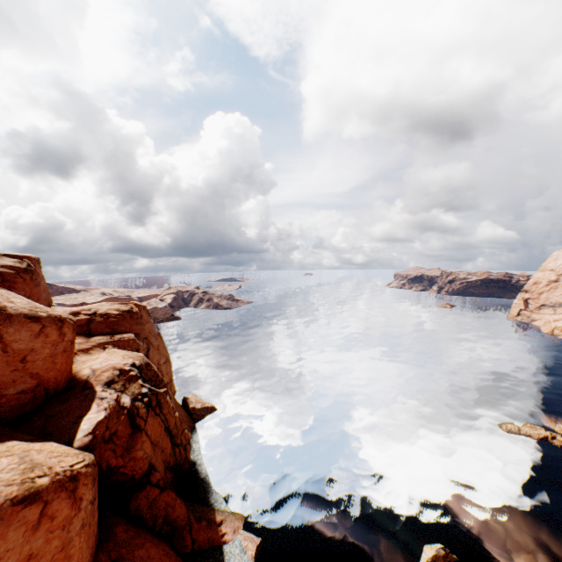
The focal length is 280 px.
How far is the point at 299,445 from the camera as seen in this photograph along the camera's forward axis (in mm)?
40594

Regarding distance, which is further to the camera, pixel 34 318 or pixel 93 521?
pixel 34 318

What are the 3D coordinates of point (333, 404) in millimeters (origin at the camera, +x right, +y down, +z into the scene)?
(9599, 22667, 51625)

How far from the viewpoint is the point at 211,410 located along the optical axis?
163 feet

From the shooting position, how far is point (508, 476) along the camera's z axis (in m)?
34.2

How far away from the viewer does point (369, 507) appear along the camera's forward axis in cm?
3038

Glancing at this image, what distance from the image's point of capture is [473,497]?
31.3 m

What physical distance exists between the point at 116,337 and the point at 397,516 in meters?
43.7

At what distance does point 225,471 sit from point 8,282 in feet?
109

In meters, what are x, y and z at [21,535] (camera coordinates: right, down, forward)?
(-14.15, 13.87, 15.33)

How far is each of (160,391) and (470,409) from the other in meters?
50.4

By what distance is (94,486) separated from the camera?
1966cm

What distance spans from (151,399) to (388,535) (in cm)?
2733

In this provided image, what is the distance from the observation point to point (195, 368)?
70188mm

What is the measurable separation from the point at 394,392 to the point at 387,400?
13.7ft

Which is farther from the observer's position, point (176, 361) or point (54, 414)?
point (176, 361)

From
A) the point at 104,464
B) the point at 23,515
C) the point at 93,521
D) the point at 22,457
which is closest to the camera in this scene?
the point at 23,515

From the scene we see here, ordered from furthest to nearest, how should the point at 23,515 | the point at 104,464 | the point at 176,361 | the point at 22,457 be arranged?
1. the point at 176,361
2. the point at 104,464
3. the point at 22,457
4. the point at 23,515

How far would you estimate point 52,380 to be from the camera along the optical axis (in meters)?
26.8

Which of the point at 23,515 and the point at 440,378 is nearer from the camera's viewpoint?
the point at 23,515

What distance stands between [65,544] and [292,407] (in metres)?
38.0

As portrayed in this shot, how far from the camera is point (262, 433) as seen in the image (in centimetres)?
4369

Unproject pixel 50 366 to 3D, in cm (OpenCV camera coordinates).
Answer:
(-2197, 816, 2678)
